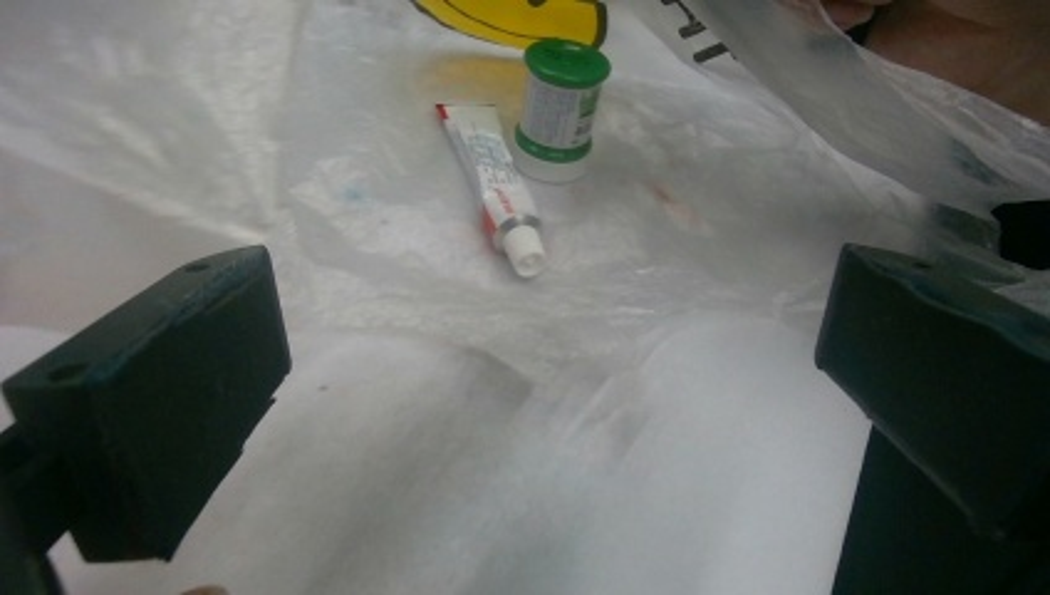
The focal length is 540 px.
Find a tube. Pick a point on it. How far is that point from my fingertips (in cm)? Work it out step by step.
Where the fingertips would meet: pixel (549, 274), depth ≈ 10.8 cm
Tube: pixel (494, 187), depth ≈ 23.2 cm
Ahead = object depth − fingertip depth = 23.2 − 10.8 = 12.4 cm
Right of the fingertips ≈ -1.8 cm
Down from the fingertips ≈ -4.3 cm
Total distance = √(ahead² + right² + down²) = √(12.4² + (-1.8)² + (-4.3)²) = 13.2 cm
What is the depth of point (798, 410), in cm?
19.7
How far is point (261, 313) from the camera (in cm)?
7.7
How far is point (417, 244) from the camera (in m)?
0.222
